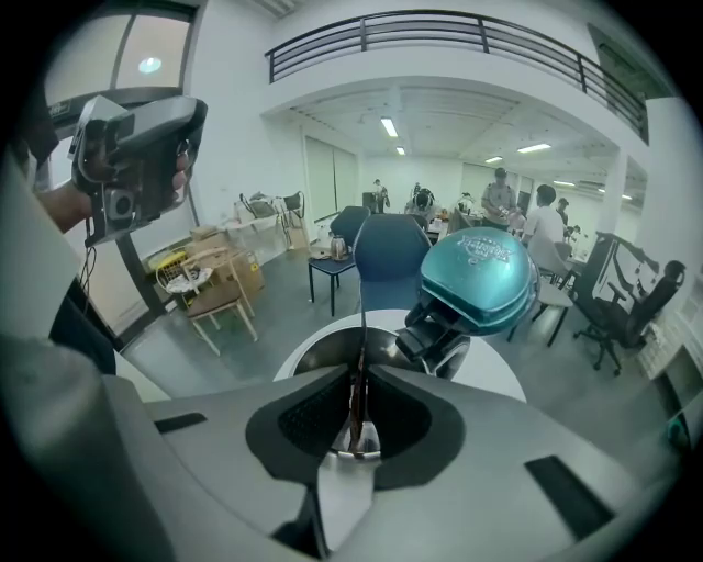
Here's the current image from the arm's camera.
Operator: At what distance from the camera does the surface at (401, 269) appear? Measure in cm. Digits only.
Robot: 104.0
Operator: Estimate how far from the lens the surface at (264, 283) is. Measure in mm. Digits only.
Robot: 1996
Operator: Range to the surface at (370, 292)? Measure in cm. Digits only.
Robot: 104.6
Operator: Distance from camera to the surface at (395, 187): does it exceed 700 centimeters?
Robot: No.
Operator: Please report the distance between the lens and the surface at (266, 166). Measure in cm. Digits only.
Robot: 239.7
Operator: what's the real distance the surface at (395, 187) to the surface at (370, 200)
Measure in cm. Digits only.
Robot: 109.1
